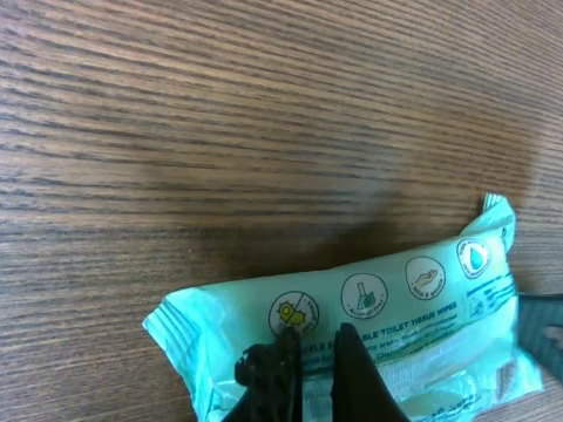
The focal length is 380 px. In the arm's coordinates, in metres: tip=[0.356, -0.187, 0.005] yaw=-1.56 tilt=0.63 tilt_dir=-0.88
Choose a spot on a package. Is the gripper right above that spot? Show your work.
Package: pixel (426, 298)
Going straight down, the gripper lands at: (315, 346)
Offset right in the image ≈ 0.035 m
Offset up in the image ≈ 0.008 m
Image right, in the arm's axes = (cos(yaw), sin(yaw)) = (cos(-1.56), sin(-1.56)) = (0.011, -1.000)
Image up, in the arm's axes = (-sin(yaw), cos(yaw)) = (1.000, 0.011)
Move = offset right · image right + offset up · image up = 0.035 · (0.011, -1.000) + 0.008 · (1.000, 0.011) = (0.008, -0.035) m
Target = tip + move = (0.356, -0.187) + (0.008, -0.035) = (0.364, -0.222) m
Distance to move = √(0.008² + (-0.035)²) = 0.036 m
Lined up (within 0.02 m)? 0.036 ≥ 0.02, so no
